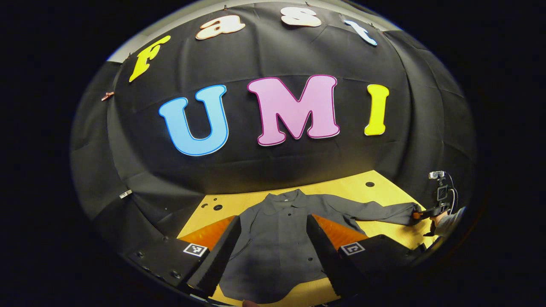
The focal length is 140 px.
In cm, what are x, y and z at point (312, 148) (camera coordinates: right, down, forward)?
(18.2, -4.0, 59.0)

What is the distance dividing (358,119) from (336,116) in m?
0.120

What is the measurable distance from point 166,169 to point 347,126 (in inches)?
37.85

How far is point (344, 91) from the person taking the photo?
45.6 cm

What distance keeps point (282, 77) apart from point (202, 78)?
12.84 inches

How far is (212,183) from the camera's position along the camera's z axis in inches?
27.39

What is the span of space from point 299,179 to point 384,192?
48.1 centimetres

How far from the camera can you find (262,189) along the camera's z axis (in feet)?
2.426

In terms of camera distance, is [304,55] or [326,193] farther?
[326,193]

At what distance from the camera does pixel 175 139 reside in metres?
0.513

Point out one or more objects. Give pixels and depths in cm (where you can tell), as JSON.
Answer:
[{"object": "wooden table", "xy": [349, 187], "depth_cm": 62.5}, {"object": "stand", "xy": [441, 189]}, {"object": "dark grey button-up shirt", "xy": [277, 226], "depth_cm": 49.6}]

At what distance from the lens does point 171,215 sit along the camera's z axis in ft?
2.073

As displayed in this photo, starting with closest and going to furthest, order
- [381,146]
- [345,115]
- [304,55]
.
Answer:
[304,55] < [345,115] < [381,146]

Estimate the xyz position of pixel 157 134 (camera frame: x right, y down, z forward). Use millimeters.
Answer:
(-570, -124, 494)

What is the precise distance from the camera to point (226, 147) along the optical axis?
0.565m

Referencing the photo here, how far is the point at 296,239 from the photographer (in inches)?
15.41

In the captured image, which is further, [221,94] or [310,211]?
[310,211]

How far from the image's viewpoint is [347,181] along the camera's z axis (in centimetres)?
68.0
